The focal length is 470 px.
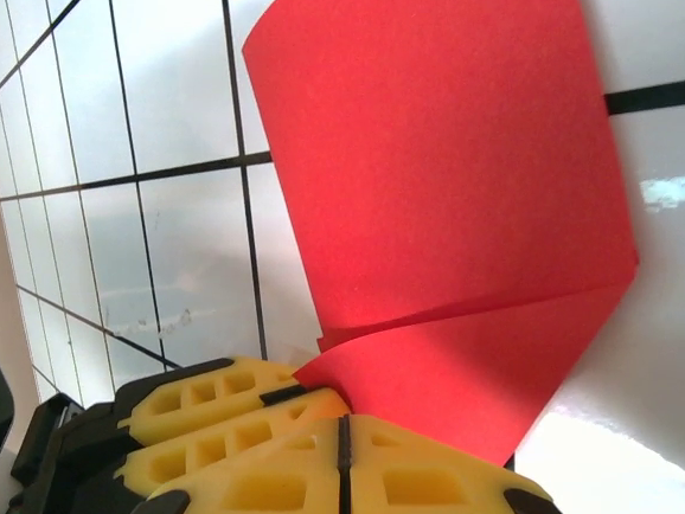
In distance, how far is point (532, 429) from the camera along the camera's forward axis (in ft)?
0.351

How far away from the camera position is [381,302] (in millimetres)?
132

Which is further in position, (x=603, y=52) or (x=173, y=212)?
(x=173, y=212)

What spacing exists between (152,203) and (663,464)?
0.222 m

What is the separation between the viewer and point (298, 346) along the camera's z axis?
0.544 feet

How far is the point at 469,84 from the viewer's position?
0.102m

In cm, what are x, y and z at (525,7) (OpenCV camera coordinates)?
(3.5, -4.8, 9.1)

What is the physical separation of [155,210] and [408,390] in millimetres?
163

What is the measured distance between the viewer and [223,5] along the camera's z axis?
163 millimetres

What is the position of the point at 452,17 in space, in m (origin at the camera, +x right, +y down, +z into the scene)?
(0.024, -0.052, 0.102)

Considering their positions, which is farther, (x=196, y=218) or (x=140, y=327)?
(x=140, y=327)

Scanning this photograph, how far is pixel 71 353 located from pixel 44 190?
143 millimetres

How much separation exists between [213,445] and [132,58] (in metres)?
0.185

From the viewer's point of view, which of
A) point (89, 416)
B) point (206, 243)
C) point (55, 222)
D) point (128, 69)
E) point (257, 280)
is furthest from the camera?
point (55, 222)

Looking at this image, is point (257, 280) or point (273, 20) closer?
point (273, 20)

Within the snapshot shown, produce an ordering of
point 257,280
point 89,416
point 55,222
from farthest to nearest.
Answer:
point 55,222 > point 257,280 > point 89,416

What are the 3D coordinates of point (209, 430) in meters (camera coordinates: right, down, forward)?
(-0.038, 0.049, 0.131)

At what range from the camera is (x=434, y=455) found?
0.071 m

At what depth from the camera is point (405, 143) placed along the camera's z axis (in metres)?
0.117

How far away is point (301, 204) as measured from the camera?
149mm

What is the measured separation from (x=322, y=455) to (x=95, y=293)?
307mm

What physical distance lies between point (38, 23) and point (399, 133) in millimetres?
317

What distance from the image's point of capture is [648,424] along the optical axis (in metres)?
0.090
